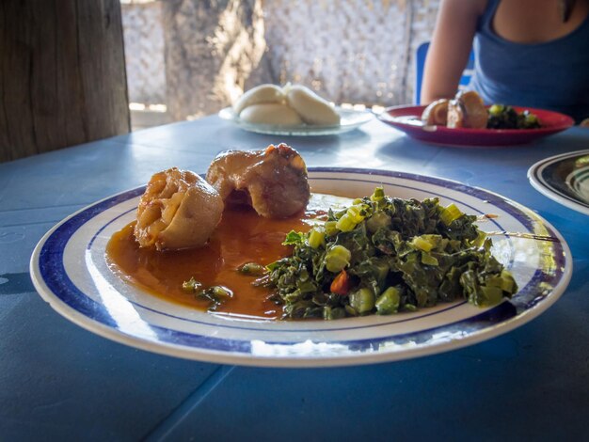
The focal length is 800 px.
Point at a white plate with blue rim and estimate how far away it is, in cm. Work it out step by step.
Location: (298, 340)
Opposite edges: (42, 295), (569, 276)
Apparent size = √((569 - 42)² + (295 - 276)²) = 527 px
Physical size ≈ 26.9 cm
Distance from the camera = focal length · physical size / apparent size = 800 · 26.9 / 527 = 40.8 cm
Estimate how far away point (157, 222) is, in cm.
51.9
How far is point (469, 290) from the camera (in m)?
0.416
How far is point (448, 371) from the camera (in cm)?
41.2
